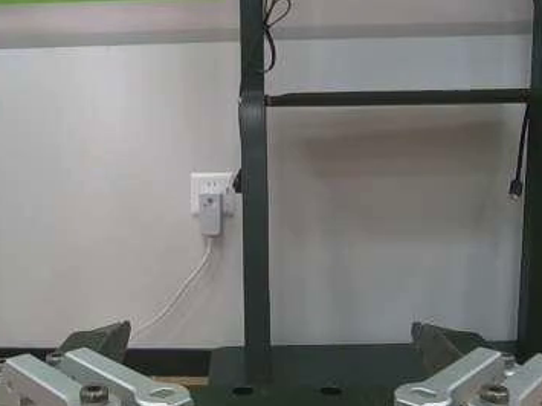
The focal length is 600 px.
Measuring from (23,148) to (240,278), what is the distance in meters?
0.514

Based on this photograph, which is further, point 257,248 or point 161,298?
point 161,298

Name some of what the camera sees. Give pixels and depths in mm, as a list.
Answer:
- black stand (254,130): 926 mm

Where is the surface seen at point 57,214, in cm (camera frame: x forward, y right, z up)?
(121.4, -44.1, -2.3)

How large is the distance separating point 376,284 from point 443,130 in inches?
13.27

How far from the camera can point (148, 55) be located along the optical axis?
1.159 m

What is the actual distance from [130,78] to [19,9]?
10.03 inches

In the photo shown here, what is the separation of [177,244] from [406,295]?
481mm

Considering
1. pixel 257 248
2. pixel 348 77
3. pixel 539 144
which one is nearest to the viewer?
pixel 257 248

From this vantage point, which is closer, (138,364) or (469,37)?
(469,37)

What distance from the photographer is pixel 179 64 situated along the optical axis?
3.815 feet

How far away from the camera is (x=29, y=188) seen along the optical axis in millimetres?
1205

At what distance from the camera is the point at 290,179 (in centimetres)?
120.2

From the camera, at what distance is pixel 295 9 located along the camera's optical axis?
45.20 inches

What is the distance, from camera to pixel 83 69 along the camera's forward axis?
116.4 cm

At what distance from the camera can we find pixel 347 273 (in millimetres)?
1236

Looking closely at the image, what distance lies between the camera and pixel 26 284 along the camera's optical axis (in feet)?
4.071

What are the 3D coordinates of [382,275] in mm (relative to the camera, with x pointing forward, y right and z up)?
(1238, 226, -148)
